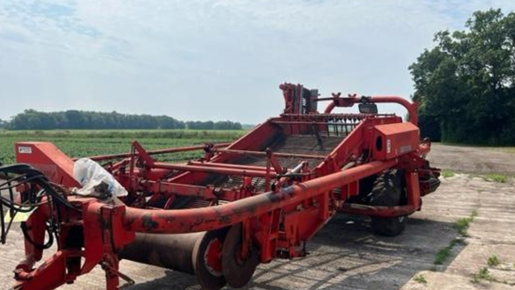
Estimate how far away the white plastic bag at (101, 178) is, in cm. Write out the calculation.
Edges: (74, 178), (123, 186)
True size ≈ 32.3 cm
Size in pixels = sqrt((123 - 74)^2 + (186 - 178)^2) = 50 px
Focal length ≈ 510 px
Depth = focal length * true size / size in pixels = 510 * 32.3 / 50 = 329.5 cm
